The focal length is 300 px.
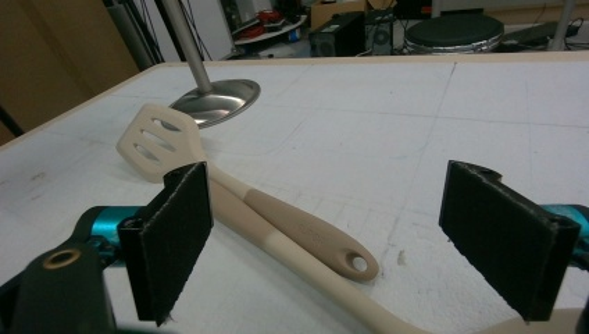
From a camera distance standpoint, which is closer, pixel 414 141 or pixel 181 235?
pixel 181 235

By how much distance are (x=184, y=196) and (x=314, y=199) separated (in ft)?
0.535

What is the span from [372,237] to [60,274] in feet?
0.577

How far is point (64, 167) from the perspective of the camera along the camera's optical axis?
14.90 inches

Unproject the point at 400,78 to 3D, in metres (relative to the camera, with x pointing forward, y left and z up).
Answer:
(0.366, -0.129, 0.106)

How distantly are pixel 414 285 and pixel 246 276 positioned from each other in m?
0.103

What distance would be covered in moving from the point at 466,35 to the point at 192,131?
1.016 metres

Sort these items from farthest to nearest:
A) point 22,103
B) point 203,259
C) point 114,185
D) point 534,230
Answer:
1. point 22,103
2. point 114,185
3. point 203,259
4. point 534,230

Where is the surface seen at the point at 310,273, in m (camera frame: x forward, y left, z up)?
(0.172, -0.009, -0.061)

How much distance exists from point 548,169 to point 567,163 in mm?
14

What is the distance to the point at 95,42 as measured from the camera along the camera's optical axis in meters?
1.729

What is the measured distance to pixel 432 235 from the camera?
190mm

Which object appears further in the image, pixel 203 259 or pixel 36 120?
pixel 36 120

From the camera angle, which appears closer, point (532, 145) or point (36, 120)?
point (532, 145)

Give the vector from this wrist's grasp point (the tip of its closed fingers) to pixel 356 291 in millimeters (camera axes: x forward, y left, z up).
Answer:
(48, -24, -60)

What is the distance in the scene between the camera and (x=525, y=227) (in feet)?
0.226

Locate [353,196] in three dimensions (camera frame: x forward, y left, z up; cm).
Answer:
(23.1, -4.5, -2.3)

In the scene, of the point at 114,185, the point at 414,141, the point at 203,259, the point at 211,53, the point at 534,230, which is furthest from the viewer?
the point at 211,53

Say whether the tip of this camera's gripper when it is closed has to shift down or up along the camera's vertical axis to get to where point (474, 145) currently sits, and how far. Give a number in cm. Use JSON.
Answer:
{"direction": "up", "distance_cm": 2.4}

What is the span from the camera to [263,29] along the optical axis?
2662mm

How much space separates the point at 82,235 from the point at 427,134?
0.265 meters

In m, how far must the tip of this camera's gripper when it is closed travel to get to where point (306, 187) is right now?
0.139

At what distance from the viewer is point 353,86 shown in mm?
377

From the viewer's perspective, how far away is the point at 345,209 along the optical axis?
223 millimetres

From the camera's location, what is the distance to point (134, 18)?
173.3 centimetres

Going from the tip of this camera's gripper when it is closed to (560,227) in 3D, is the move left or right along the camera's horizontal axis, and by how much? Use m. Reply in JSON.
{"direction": "right", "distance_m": 0.046}

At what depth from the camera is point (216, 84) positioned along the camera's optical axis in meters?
0.453
